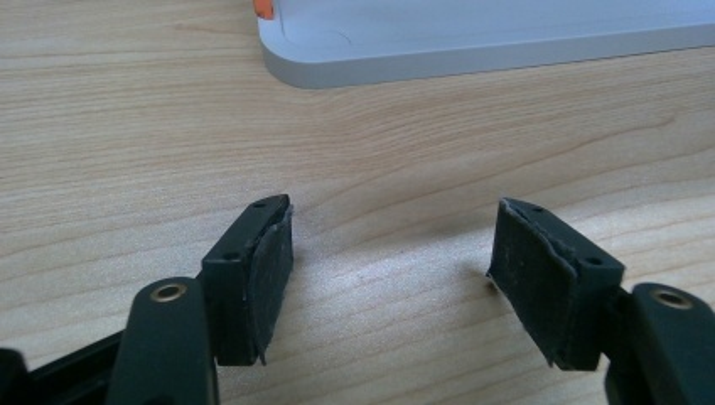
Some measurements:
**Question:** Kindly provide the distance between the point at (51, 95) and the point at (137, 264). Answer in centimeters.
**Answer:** 8.5 cm

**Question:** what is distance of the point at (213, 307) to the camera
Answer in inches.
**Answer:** 2.6 in

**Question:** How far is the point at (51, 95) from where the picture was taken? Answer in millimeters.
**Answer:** 138 mm

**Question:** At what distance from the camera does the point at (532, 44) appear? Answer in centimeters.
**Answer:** 15.2 cm

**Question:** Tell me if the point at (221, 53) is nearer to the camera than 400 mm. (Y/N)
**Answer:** Y

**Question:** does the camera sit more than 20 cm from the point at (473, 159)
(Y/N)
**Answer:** N

